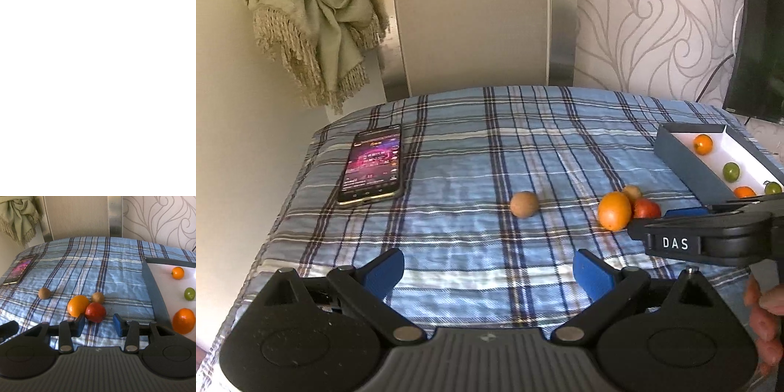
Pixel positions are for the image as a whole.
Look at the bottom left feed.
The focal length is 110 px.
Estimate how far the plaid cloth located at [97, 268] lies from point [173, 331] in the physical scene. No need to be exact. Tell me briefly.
About 23 centimeters apart.

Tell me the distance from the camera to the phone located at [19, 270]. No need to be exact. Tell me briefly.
Depth: 30 centimeters.

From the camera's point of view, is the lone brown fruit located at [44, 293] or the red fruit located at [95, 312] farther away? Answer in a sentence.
The lone brown fruit is the more distant one.

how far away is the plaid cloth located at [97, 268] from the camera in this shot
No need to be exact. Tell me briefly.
Roughly 27 centimeters from the viewpoint.

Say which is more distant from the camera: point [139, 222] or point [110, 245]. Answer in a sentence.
Point [139, 222] is more distant.

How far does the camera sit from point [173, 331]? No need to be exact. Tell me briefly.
About 7 centimeters from the camera.

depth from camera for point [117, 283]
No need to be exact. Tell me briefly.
About 23 centimeters from the camera.

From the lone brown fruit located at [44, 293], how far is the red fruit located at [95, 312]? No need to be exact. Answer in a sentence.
My estimate is 11 centimeters.

